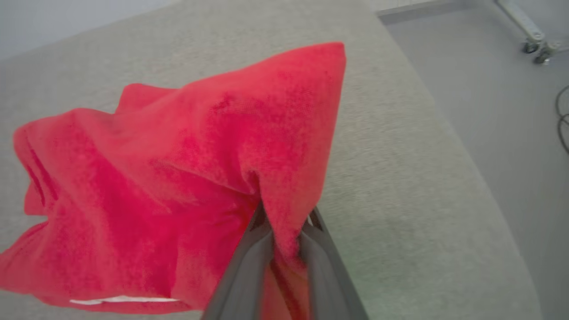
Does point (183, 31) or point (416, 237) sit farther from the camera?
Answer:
point (183, 31)
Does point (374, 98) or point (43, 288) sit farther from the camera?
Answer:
point (374, 98)
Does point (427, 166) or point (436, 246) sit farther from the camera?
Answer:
point (427, 166)
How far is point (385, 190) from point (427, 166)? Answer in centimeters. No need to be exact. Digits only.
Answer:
4
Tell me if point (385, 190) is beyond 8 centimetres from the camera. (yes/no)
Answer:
yes
